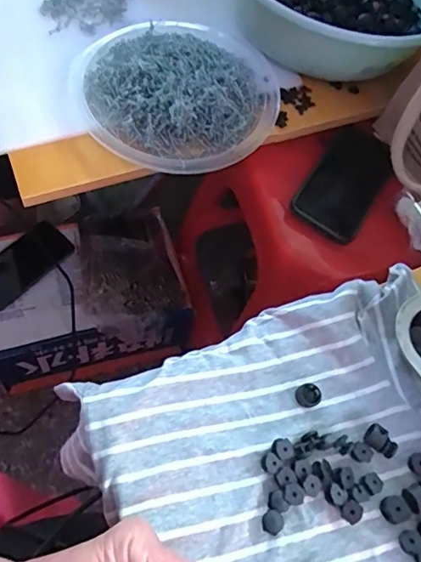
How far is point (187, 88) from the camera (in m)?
0.543
